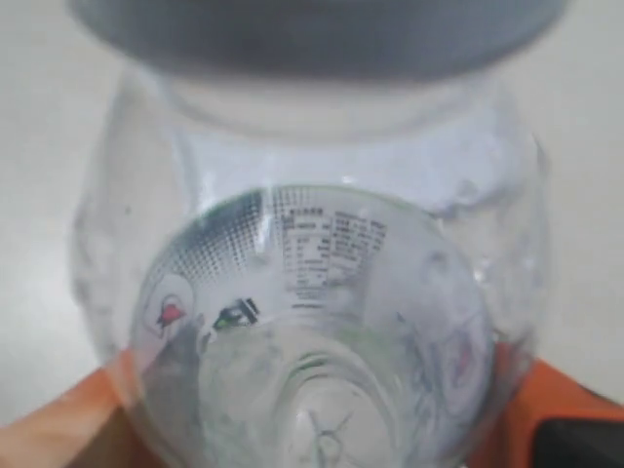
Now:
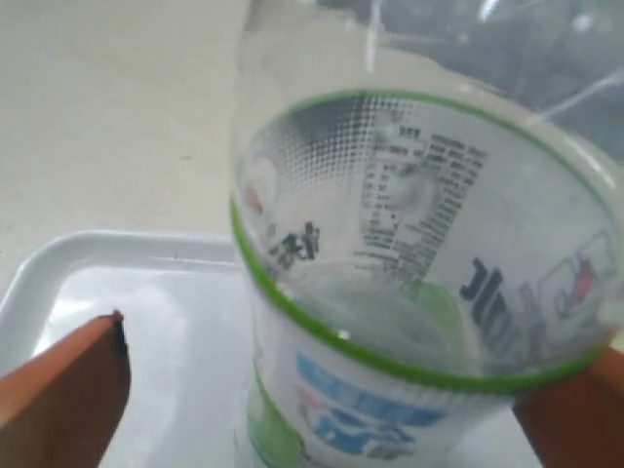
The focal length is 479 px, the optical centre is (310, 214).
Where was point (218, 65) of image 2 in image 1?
out of view
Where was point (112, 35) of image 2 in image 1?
out of view
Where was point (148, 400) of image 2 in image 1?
[264, 140]
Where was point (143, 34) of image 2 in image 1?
out of view
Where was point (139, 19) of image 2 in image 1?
out of view
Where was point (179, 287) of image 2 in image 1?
[256, 98]
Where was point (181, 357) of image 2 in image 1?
[271, 122]
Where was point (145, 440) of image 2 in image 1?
[270, 152]
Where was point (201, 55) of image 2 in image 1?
out of view
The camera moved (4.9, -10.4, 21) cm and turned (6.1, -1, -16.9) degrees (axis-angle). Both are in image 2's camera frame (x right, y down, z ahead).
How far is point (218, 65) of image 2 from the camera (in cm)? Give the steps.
In image 1: out of view, so can't triangulate
Estimated depth ≈ 38.6 cm
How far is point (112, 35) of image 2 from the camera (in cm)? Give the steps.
In image 1: out of view, so can't triangulate
Estimated depth ≈ 40.5 cm
